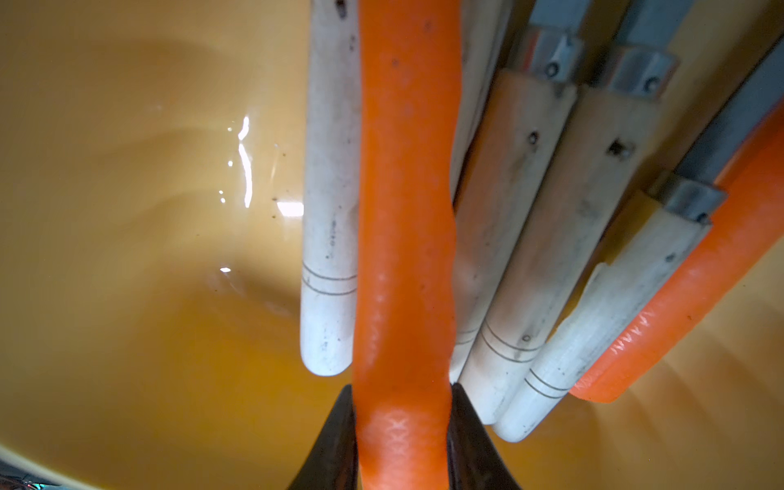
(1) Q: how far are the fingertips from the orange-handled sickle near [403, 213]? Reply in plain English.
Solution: Measured at the fingertips, my distance to the orange-handled sickle near [403, 213] is 6.7 centimetres.
